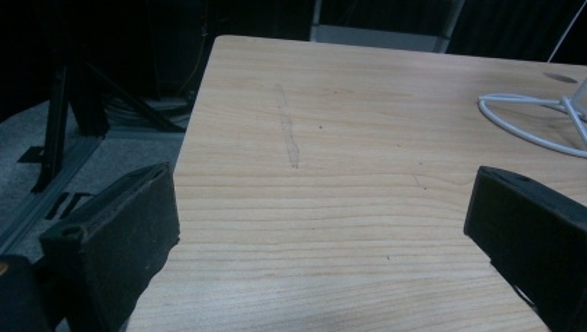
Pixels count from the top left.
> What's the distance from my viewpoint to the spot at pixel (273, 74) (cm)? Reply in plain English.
Measured from the camera, the spot at pixel (273, 74) is 35.7 cm away.
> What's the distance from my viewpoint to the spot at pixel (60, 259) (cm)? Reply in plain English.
Measured from the camera, the spot at pixel (60, 259) is 5.4 cm away.
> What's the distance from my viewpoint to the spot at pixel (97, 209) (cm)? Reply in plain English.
Measured from the camera, the spot at pixel (97, 209) is 6.3 cm away.
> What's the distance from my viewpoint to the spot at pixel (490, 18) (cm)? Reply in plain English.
Measured from the camera, the spot at pixel (490, 18) is 158.2 cm away.
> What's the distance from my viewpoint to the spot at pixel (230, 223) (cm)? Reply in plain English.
Measured from the camera, the spot at pixel (230, 223) is 16.6 cm away.
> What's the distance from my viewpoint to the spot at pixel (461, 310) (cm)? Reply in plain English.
Measured from the camera, the spot at pixel (461, 310) is 13.9 cm away.
